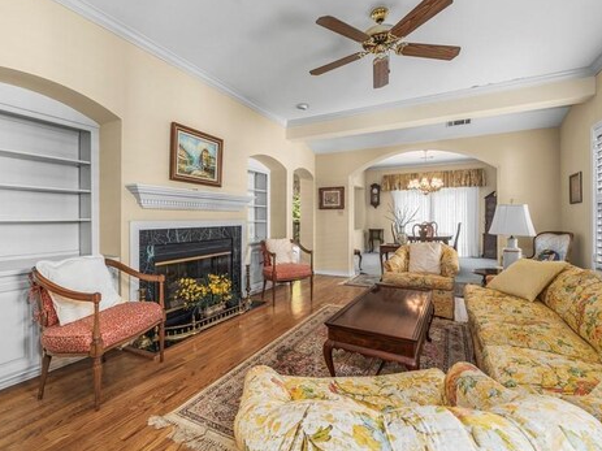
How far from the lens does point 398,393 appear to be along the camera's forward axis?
1.25m

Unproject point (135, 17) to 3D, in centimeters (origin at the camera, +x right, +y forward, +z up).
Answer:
(-130, 239, 165)

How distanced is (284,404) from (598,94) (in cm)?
426

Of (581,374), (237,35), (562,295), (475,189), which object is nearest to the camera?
(581,374)

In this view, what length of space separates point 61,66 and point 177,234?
5.20 feet

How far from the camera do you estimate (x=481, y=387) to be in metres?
0.99

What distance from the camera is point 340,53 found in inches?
111

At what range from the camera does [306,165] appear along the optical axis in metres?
5.59

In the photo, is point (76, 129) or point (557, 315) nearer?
point (557, 315)

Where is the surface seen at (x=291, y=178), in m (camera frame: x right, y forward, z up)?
(-0.14, 5.12, 0.81)

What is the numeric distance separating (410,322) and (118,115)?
282cm

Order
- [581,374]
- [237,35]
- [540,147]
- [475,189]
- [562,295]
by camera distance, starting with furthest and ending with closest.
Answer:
1. [475,189]
2. [540,147]
3. [237,35]
4. [562,295]
5. [581,374]

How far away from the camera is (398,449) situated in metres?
0.53

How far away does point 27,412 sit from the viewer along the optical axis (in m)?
1.83

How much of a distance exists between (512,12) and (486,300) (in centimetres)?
225

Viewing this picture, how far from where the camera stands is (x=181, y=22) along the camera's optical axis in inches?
95.8

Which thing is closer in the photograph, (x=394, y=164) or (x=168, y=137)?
(x=168, y=137)

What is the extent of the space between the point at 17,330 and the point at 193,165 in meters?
1.90

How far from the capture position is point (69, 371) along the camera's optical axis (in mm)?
2301

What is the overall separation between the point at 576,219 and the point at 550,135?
142 cm

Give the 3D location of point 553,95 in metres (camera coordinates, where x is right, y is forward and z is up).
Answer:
(2.78, 3.16, 1.43)

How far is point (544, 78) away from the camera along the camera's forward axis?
10.4ft

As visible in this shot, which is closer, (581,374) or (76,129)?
(581,374)
